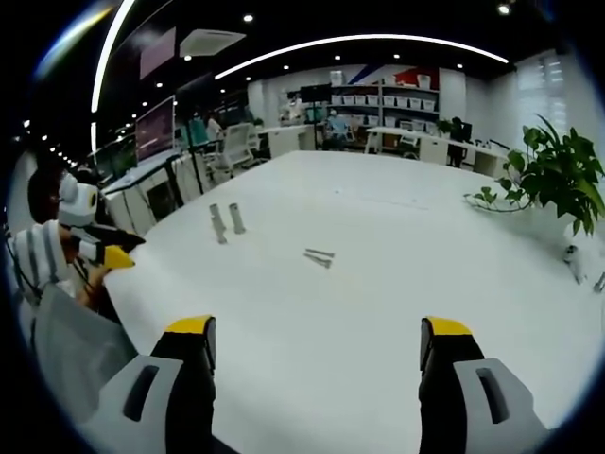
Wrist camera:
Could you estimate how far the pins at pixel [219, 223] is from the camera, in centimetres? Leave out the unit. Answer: 41.4
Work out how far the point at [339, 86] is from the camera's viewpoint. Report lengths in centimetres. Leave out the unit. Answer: 417.1
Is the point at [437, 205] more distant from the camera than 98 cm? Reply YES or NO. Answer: NO
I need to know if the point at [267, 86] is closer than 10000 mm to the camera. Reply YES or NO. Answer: YES
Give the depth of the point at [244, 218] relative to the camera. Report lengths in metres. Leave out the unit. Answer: 0.479
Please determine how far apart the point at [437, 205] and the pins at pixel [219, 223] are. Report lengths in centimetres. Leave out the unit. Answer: 56.0
